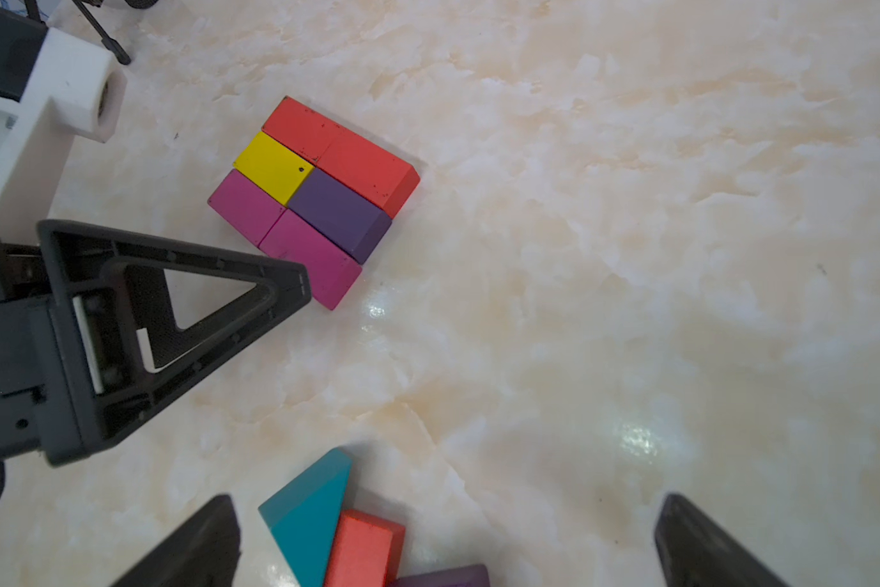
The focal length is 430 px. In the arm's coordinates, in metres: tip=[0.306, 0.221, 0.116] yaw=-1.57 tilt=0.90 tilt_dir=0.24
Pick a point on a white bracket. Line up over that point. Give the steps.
White bracket: at (46, 112)
Going straight down, the gripper lands at: (516, 503)
Error right in the picture ≈ -0.142 m
Error up in the picture ≈ 0.119 m
Picture right, in the arm's axes = (cos(yaw), sin(yaw)) = (cos(-1.57), sin(-1.57)) = (0.001, -1.000)
Picture up, in the arm's axes = (-sin(yaw), cos(yaw)) = (1.000, 0.001)
Move = error right × picture right + error up × picture up = -0.142 × (0.001, -1.000) + 0.119 × (1.000, 0.001) = (0.119, 0.142) m
Goal = tip + move = (0.306, 0.221) + (0.119, 0.142) = (0.425, 0.363) m
Length of the move = √(0.119² + 0.142²) = 0.185 m
Lined up before the move (within 0.02 m)? 0.185 ≥ 0.02, so no
